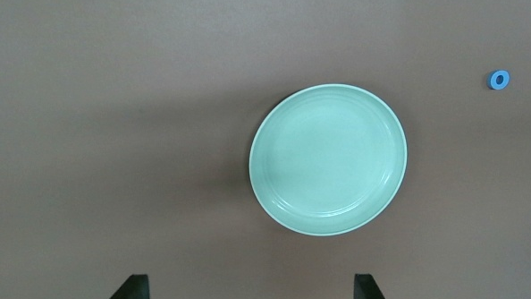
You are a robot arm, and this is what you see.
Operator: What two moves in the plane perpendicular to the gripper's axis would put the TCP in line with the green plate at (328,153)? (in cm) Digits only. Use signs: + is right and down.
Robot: (7.9, -3.4)
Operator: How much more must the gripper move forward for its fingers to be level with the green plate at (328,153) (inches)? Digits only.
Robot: 11.2
